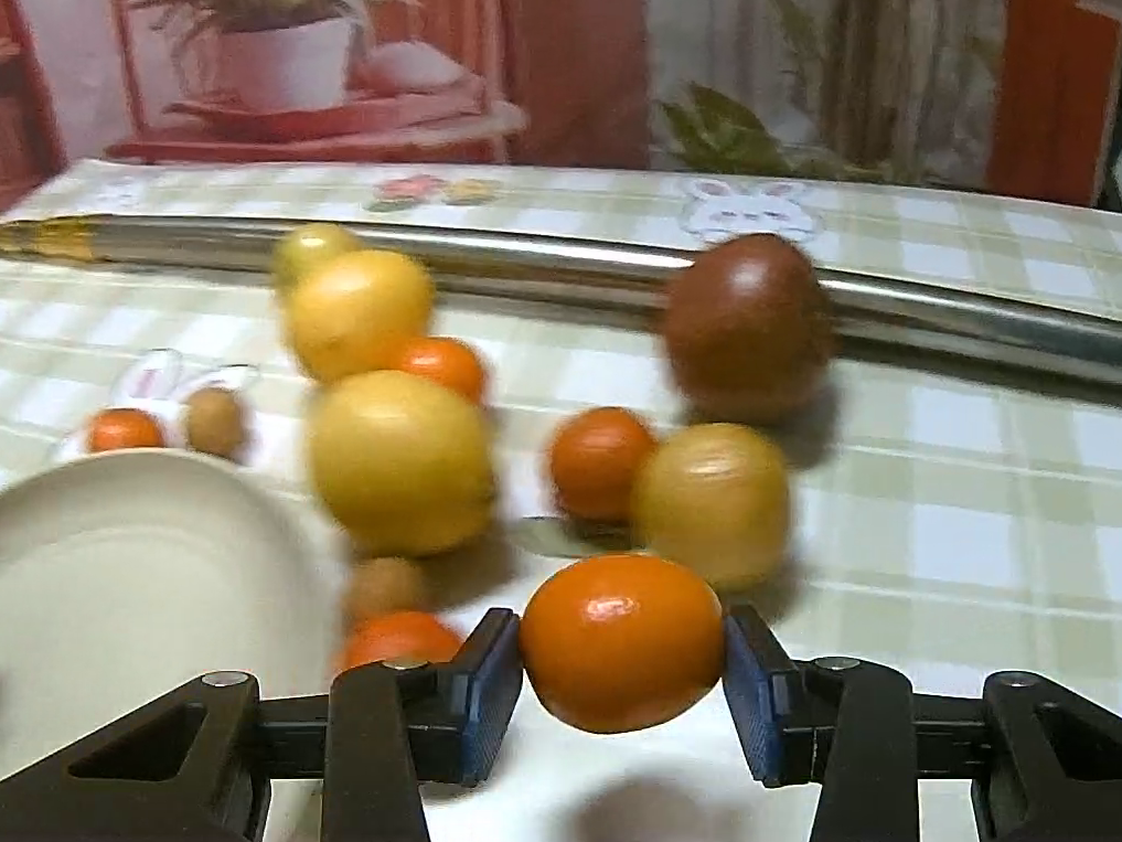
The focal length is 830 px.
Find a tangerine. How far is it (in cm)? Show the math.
Location: (622, 642)
Edge pixels: (610, 554), (638, 731)
Apparent size = √((638 − 610)² + (731 − 554)²) = 179 px
Physical size ≈ 3.0 cm
Distance from the camera = focal length × physical size / apparent size = 830 × 3.0 / 179 = 13.9 cm
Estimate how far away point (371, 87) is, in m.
0.660
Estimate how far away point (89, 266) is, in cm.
42.7
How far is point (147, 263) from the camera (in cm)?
41.2
